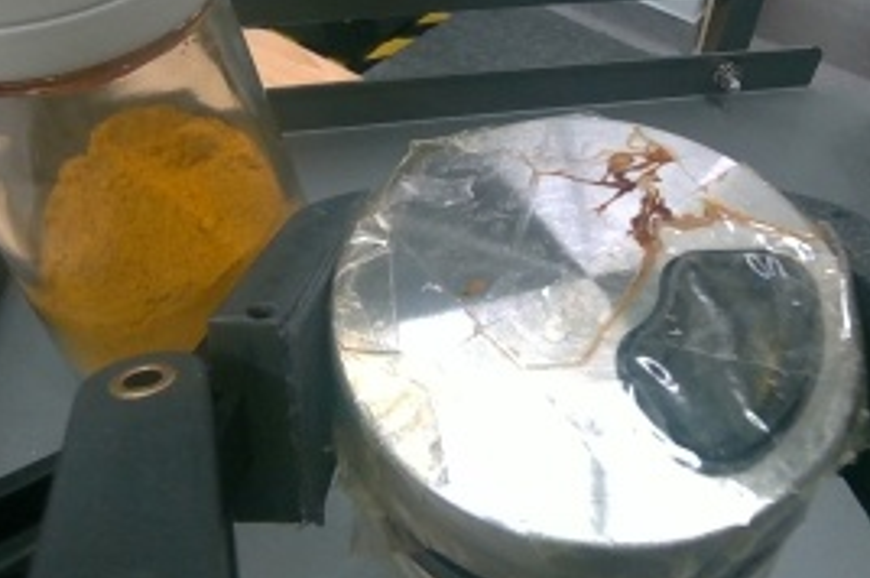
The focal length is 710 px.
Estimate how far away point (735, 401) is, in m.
0.071
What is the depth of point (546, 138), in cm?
9.3
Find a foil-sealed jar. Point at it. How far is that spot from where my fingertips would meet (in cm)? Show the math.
Where the fingertips would meet: pixel (561, 237), depth: about 11.2 cm
Foil-sealed jar: pixel (598, 336), depth: about 7.5 cm
Ahead = object depth - fingertip depth = 7.5 - 11.2 = -3.7 cm
Right of the fingertips: about 0.1 cm
Down from the fingertips: about 0.8 cm
Distance = sqrt(ahead^2 + right^2 + down^2) = sqrt((-3.7)^2 + 0.1^2 + 0.8^2) = 3.8 cm
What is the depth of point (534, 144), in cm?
9.2
